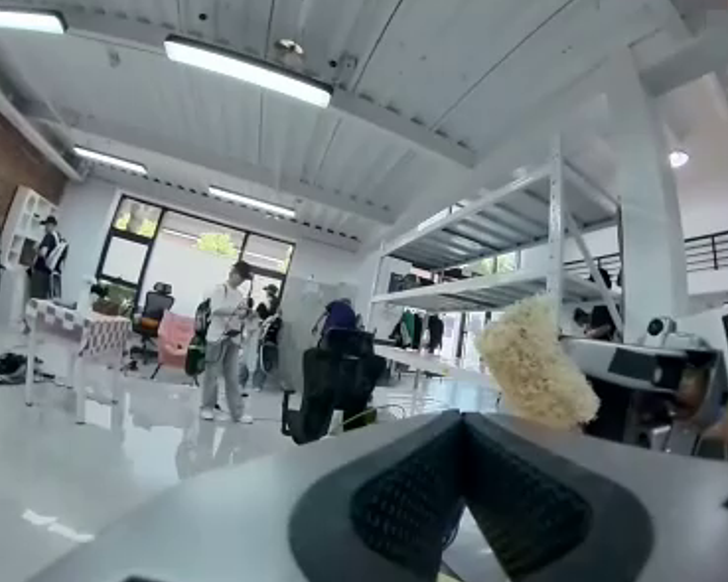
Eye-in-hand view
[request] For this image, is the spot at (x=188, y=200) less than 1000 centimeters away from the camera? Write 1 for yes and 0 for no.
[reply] 1
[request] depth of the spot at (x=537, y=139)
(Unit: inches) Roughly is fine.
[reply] 70
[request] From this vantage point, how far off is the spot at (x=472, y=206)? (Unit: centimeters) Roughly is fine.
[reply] 150
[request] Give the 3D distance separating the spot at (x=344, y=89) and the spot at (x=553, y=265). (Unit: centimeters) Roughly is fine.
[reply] 221
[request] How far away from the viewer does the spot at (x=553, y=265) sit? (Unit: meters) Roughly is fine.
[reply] 0.90
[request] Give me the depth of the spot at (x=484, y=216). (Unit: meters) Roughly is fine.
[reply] 1.59
